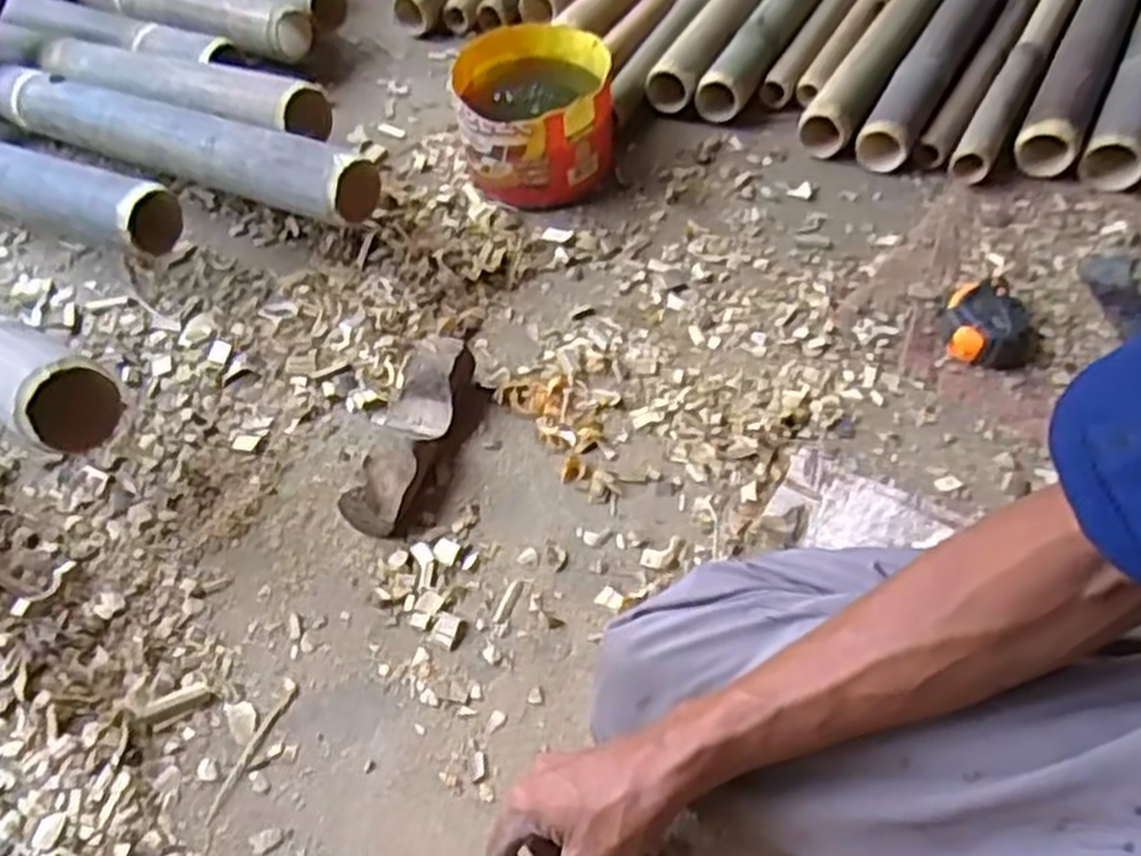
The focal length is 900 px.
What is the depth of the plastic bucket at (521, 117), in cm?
86.2
